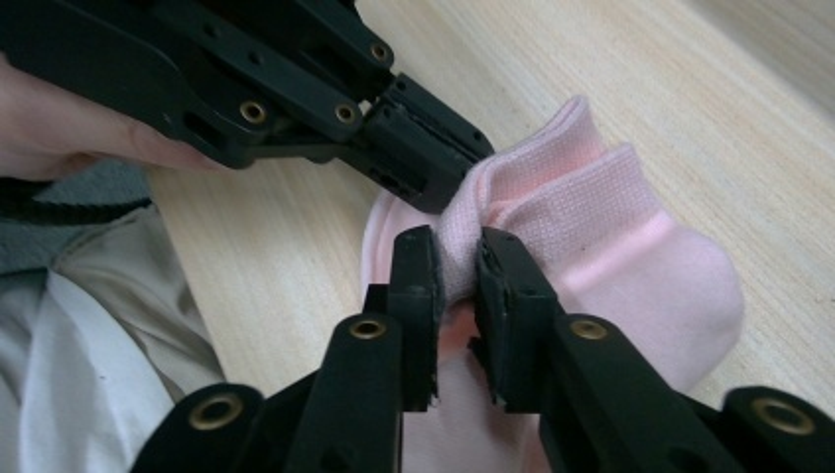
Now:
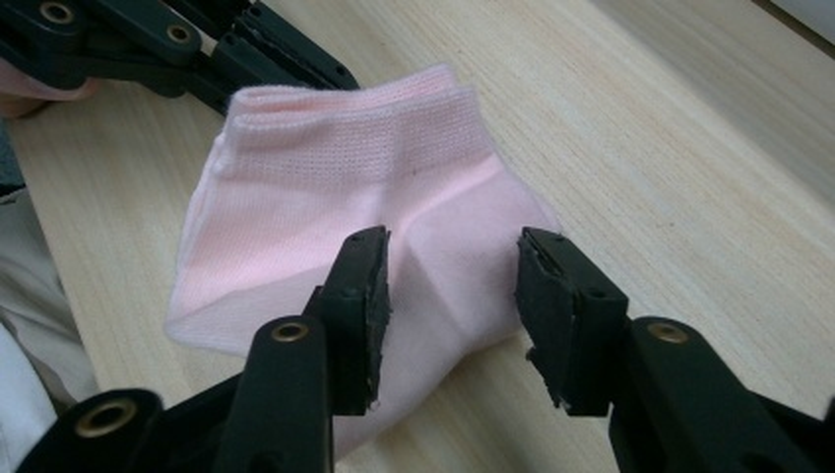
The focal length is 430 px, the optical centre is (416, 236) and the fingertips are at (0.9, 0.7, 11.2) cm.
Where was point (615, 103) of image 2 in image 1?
[763, 159]
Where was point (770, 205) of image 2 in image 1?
out of view
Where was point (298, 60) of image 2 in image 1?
[439, 130]
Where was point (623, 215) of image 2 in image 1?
[775, 288]
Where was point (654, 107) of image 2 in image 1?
[810, 164]
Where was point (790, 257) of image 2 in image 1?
out of view
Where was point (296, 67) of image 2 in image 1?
[439, 138]
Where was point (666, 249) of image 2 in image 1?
[828, 328]
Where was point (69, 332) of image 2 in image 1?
[194, 353]
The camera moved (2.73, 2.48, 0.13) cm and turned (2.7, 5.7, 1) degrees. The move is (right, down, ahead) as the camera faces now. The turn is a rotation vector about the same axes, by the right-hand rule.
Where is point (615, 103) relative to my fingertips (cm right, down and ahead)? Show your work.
Same point in image 1: (763, 159)
Lens distortion: small
Corrected for the turn = (763, 159) rotated by (-2.7, -5.7, -1) degrees = (694, 179)
Parallax in x = 694 − 615 = 79 px
Pixels from centre = 694 − 416 = 278 px
Depth = (focal length × move right − pixels from centre × move ahead) / parallax = (430 × 2.73 − 278 × 0.13) / 79 = (1173.9 − 36.14) / 79 = 1137.76 / 79 = 14.4 cm
Right of the camera = (x − centre x) × depth / focal length = (615 − 416) × 14.4 / 430 = 6.7 cm
Down from the camera = (y − centre y) × depth / focal length = (103 − 236) × 14.4 / 430 = -4.5 cm
Offset = (right, down, depth) − fingertips = (6.7, -4.5, 14.4) − (0.9, 0.7, 11.2) = (5.8, -5.2, 3.2) cm
If I closed now, would that point be between the fingertips? no
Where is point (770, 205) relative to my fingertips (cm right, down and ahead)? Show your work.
Same point in image 1: out of view, so can't triangulate
Depth by eye ≈ 12.4 cm
Right of the camera = (x − centre x) × depth / focal length = (770 − 416) × 12.4 / 430 = 10.2 cm
Down from the camera = (y − centre y) × depth / focal length = (205 − 236) × 12.4 / 430 = -0.9 cm
Offset = (right, down, depth) − fingertips = (10.2, -0.9, 12.4) − (0.9, 0.7, 11.2) = (9.3, -1.6, 1.2) cm
If I closed now, would that point be between the fingertips? no
